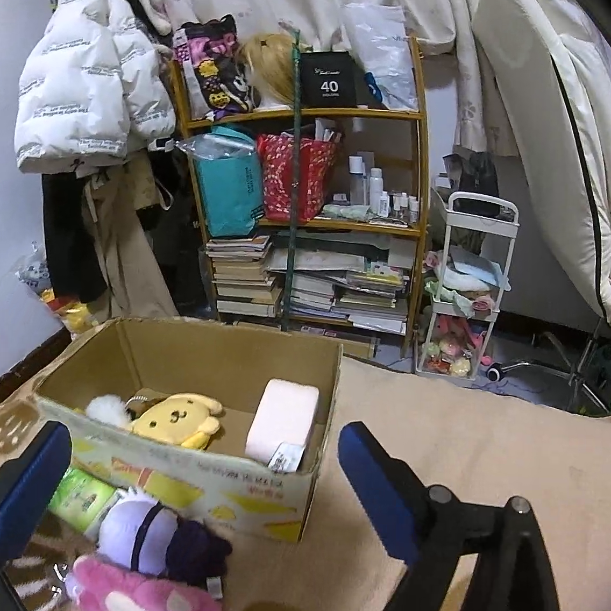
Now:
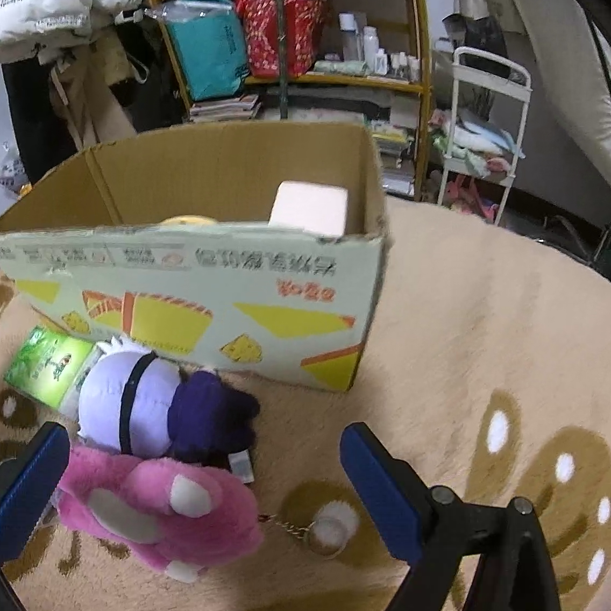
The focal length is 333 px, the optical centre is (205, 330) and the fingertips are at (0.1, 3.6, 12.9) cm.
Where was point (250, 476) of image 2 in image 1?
[220, 594]
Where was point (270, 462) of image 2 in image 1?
[235, 586]
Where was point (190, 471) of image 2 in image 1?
[179, 588]
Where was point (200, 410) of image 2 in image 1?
[189, 549]
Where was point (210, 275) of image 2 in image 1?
[204, 474]
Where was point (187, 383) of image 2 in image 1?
[182, 528]
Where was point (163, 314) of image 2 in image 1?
[170, 485]
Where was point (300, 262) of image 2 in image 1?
[261, 480]
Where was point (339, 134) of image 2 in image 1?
[317, 347]
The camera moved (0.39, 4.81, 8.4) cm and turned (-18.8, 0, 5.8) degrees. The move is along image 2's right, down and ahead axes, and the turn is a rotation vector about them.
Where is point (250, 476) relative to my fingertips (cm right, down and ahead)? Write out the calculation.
In image 1: (220, 594)
Lens distortion: too large to triangulate
Depth by eye ~ 16.9 cm
Right of the camera ~ 2.5 cm
Down from the camera ~ 8.0 cm
Offset = (right, down, depth) - fingertips = (2.5, 8.0, 16.9) - (0.1, 3.6, 12.9) = (2.4, 4.4, 4.0) cm
Would closing now pinch that exact spot? no
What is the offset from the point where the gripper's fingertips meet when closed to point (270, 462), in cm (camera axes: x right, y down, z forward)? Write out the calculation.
In image 1: (235, 586)
Lens distortion: too large to triangulate
Depth by eye ~ 17.7 cm
Right of the camera ~ 3.7 cm
Down from the camera ~ 7.5 cm
Offset = (right, down, depth) - fingertips = (3.7, 7.5, 17.7) - (0.1, 3.6, 12.9) = (3.6, 3.9, 4.8) cm
Would closing now pinch that exact spot? no
